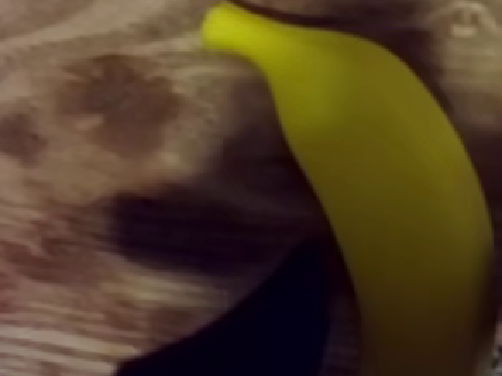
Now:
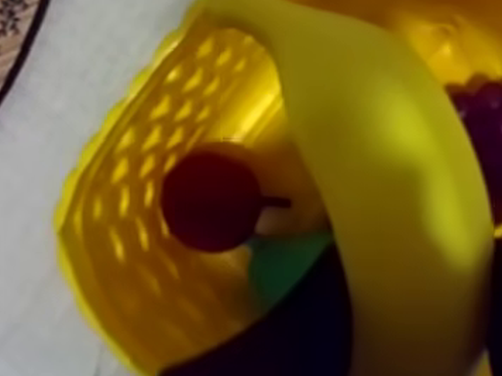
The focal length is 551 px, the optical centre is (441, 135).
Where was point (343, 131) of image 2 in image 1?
moved
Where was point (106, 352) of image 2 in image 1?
out of view
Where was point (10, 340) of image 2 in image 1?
out of view
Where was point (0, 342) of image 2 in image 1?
out of view
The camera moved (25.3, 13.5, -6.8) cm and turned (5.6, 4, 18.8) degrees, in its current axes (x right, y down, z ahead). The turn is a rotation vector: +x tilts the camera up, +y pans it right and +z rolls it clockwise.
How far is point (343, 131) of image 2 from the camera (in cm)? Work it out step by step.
Match in image 1: it moved, so can't triangulate
Estimated depth: about 11.0 cm
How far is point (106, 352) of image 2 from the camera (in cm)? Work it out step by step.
Match in image 1: out of view, so can't triangulate
Estimated depth: about 24.6 cm
